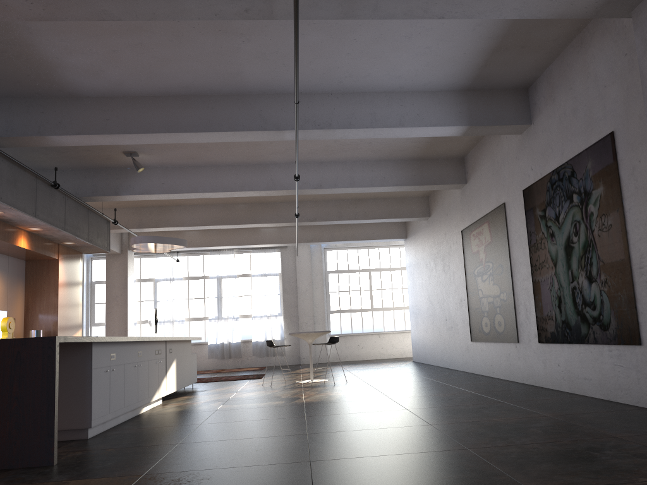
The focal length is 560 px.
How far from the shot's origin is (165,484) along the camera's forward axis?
3411mm

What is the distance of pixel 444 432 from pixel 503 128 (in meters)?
4.51

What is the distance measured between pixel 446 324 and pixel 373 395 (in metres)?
4.88

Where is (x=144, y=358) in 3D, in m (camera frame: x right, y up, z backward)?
(-2.61, -1.34, -7.20)

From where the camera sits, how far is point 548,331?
723 centimetres

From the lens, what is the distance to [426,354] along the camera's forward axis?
46.6ft

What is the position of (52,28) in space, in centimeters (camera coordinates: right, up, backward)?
(-288, 221, -547)

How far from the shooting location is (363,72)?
6.78 m

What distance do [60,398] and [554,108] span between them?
20.6ft

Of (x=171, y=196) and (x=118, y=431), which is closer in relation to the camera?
(x=118, y=431)

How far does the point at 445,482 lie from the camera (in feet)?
10.1

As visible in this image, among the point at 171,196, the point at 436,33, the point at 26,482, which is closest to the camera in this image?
the point at 26,482

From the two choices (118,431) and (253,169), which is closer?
(118,431)

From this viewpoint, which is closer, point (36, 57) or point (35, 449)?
point (35, 449)

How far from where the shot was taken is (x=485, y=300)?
9564 mm

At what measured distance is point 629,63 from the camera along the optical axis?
5.28 m

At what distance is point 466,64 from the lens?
671 centimetres

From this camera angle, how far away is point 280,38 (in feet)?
19.3

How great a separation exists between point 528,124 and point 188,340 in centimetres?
681

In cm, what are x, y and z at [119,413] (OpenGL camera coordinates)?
(-249, -174, -614)

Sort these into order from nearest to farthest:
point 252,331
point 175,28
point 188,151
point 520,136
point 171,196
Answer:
point 175,28 → point 520,136 → point 188,151 → point 171,196 → point 252,331

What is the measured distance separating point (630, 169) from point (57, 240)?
28.7ft

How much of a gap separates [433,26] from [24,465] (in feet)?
17.8
